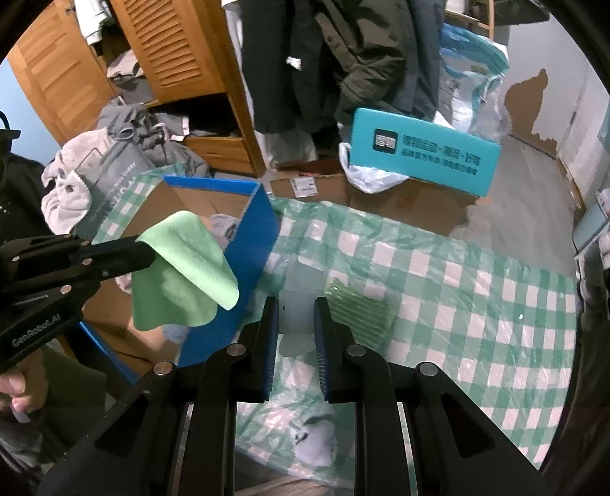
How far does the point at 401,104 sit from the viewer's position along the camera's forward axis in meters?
0.43

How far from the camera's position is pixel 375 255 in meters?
0.36

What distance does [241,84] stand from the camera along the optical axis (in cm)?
66.0

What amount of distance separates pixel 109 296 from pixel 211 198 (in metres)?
0.26

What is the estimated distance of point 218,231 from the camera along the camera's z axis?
13.92 inches

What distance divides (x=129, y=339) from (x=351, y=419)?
39.7cm

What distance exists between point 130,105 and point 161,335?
36.42 inches

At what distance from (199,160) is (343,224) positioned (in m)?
0.87

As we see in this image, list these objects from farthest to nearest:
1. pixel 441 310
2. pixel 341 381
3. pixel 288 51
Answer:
pixel 288 51
pixel 441 310
pixel 341 381

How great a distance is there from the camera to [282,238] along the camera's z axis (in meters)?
0.39

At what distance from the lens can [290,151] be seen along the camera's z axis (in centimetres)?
82.2

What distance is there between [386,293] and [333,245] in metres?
0.11

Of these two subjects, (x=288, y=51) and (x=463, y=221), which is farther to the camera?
(x=463, y=221)

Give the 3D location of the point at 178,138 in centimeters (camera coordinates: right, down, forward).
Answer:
(-57.5, -50.2, 89.9)

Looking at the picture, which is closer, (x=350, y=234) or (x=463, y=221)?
(x=350, y=234)

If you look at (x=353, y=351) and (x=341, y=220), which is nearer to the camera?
(x=353, y=351)

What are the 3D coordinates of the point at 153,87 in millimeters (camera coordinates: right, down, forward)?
(-611, -656, 661)

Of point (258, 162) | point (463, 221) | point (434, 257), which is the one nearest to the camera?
point (434, 257)

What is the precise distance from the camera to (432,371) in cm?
6.5

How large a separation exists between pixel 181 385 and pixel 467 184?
595mm

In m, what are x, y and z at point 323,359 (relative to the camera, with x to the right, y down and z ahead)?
(0.007, 0.041, 0.081)

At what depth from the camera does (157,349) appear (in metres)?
0.32

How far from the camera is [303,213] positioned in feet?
1.31
